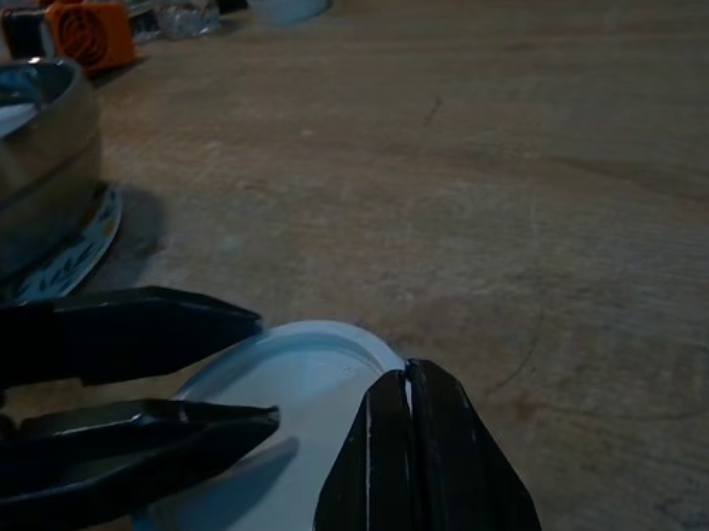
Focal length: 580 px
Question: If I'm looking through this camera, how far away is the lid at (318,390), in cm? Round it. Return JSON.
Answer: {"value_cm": 13}

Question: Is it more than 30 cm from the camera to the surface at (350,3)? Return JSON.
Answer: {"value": true}

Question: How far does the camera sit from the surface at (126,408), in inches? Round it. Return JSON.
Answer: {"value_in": 5}

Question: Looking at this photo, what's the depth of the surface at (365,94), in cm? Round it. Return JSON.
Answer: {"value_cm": 38}

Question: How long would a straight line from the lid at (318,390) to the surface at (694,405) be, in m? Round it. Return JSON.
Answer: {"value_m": 0.11}

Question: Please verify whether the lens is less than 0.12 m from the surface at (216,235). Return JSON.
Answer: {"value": false}

